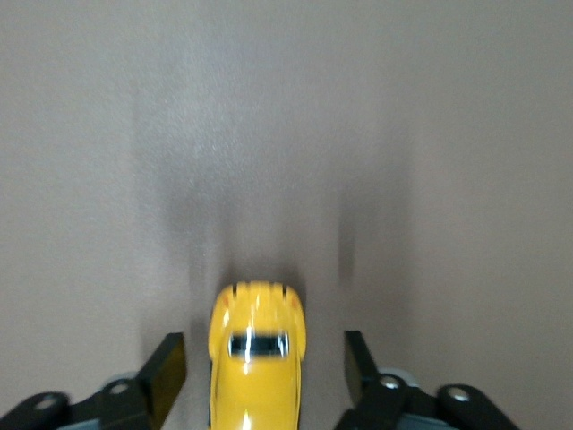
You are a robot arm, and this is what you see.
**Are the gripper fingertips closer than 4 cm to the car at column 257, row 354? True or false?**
True

